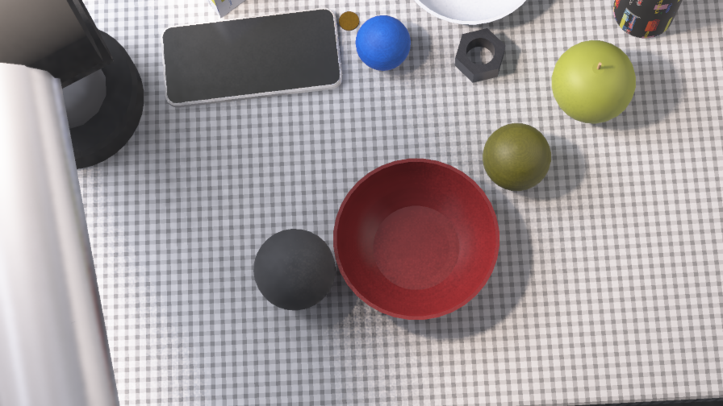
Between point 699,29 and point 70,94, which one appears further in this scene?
point 699,29

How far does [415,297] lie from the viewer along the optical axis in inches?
42.57

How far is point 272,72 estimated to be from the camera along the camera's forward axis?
1.140 meters

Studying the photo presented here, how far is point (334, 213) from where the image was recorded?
1113 millimetres

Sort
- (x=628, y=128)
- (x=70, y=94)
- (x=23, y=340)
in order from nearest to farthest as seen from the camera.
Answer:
(x=23, y=340) < (x=70, y=94) < (x=628, y=128)

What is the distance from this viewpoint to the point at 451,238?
109.9cm

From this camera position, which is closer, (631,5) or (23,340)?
(23,340)

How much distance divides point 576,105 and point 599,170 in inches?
2.64

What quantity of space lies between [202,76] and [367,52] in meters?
0.148

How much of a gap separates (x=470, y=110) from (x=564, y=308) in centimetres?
18.9

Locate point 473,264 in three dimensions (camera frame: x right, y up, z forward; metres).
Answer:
(0.092, -0.051, 1.080)

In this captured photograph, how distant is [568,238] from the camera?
109.9 cm

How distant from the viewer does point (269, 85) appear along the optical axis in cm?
113.7

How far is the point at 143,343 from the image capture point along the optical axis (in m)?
1.092

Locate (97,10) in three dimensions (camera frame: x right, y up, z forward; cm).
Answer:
(-23.6, 17.2, 117.1)

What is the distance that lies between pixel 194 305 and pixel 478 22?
1.118 feet

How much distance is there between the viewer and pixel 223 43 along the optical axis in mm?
1149
